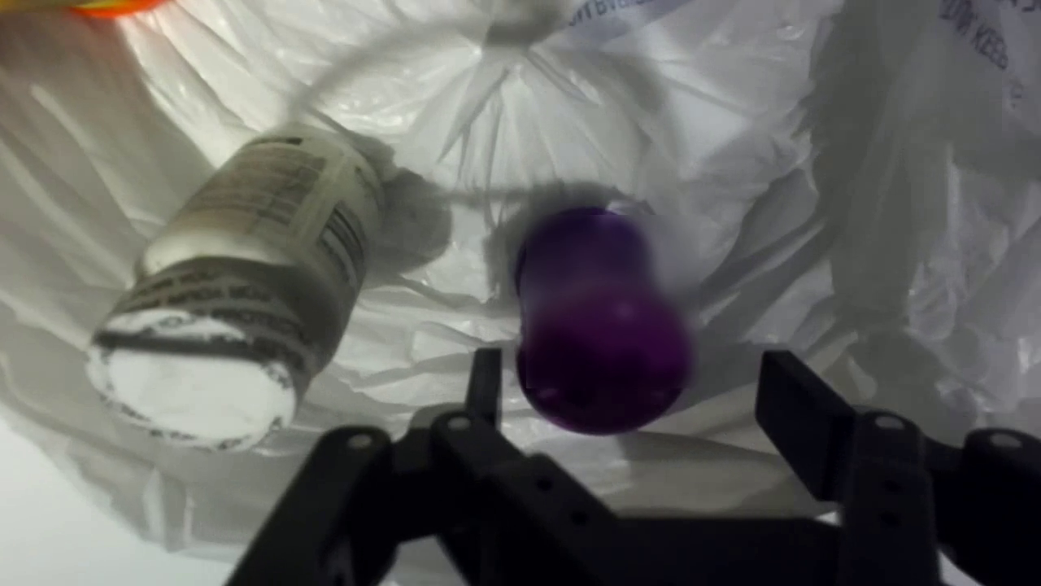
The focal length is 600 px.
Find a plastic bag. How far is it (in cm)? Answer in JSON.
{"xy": [522, 107], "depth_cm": 15.9}
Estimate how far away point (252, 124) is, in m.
0.170
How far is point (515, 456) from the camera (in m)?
0.105
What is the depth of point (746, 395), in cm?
20.9
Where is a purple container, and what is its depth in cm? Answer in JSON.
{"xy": [605, 356], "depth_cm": 14.8}
